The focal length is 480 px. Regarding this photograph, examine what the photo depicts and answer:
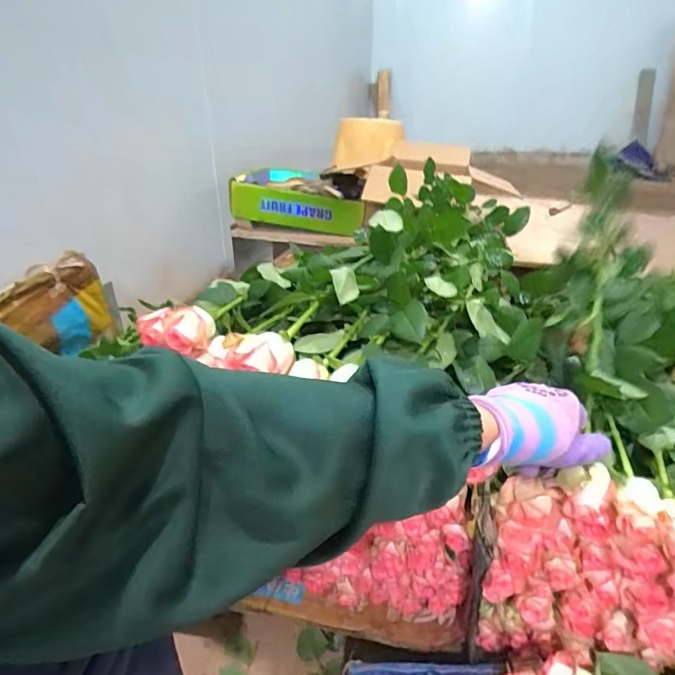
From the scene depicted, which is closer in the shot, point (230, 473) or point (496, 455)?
point (230, 473)

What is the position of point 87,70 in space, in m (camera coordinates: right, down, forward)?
(-0.527, -0.561, 1.009)

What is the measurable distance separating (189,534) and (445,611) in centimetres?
46.4

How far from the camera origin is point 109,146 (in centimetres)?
125.9

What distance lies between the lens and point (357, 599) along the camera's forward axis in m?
0.627

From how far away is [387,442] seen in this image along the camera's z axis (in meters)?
0.298

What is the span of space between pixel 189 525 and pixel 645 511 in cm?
35.7

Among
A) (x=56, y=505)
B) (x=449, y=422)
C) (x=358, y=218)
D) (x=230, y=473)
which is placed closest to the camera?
(x=56, y=505)

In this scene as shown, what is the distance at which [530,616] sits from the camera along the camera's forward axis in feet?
1.682

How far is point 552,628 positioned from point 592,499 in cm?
21.2

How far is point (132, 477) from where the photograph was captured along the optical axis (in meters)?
0.242

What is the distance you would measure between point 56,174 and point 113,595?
54.81 inches

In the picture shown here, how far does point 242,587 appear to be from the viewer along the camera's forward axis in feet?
0.945

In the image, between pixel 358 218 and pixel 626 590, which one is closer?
pixel 626 590

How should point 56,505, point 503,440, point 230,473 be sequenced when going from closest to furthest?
1. point 56,505
2. point 230,473
3. point 503,440

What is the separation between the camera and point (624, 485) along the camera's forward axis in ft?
1.359

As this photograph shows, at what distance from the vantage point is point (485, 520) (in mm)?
452

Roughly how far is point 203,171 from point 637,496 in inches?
52.98

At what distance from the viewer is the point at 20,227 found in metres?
1.477

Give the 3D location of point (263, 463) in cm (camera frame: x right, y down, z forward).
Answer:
(-4.4, 7.4, 28.1)

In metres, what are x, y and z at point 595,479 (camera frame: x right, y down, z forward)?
(0.224, 0.123, 0.416)

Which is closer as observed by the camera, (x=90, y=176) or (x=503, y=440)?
(x=503, y=440)

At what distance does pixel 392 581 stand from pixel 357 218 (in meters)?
1.003
